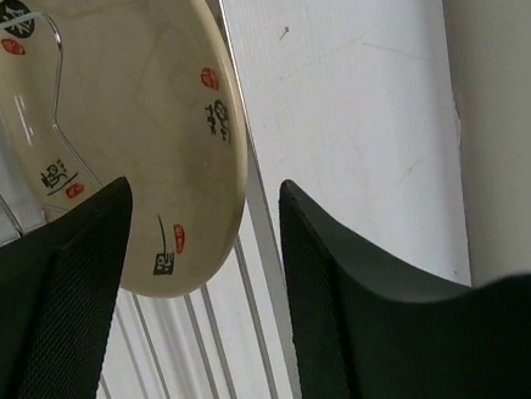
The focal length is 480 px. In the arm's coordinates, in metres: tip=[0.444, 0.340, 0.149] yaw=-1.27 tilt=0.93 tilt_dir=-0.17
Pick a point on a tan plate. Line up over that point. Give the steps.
Tan plate: at (149, 101)
Spot straight below the gripper: (172, 178)
Gap right in the image ≈ -0.005 m
Gap up in the image ≈ 0.027 m
Image right, in the arm's axes = (cos(yaw), sin(yaw)) = (cos(-1.27), sin(-1.27)) = (0.296, -0.955)
Image up, in the arm's axes = (-sin(yaw), cos(yaw)) = (0.955, 0.296)
Move = gap right × image right + gap up × image up = -0.005 × (0.296, -0.955) + 0.027 × (0.955, 0.296) = (0.024, 0.013) m
New position = tip + move = (0.444, 0.340) + (0.024, 0.013) = (0.468, 0.353) m
Distance to move = √(0.024² + 0.013²) = 0.027 m
Lined up before the move (within 0.02 m)? 0.027 ≥ 0.02, so no
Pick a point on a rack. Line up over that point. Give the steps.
Rack: at (139, 315)
Spot straight below the gripper: (172, 178)
Gap right in the image ≈ 0.030 m, ignoring height (the point only appears left of the landing spot because of the viewpoint)
Gap up in the image ≈ -0.105 m
Image right, in the arm's axes = (cos(yaw), sin(yaw)) = (cos(-1.27), sin(-1.27)) = (0.296, -0.955)
Image up, in the arm's axes = (-sin(yaw), cos(yaw)) = (0.955, 0.296)
Move = gap right × image right + gap up × image up = 0.030 × (0.296, -0.955) + (-0.105) × (0.955, 0.296) = (-0.091, -0.060) m
New position = tip + move = (0.444, 0.340) + (-0.091, -0.060) = (0.353, 0.280) m
Distance to move = √((-0.091)² + (-0.060)²) = 0.109 m
Lined up before the move (within 0.02 m)? 0.109 ≥ 0.02, so no
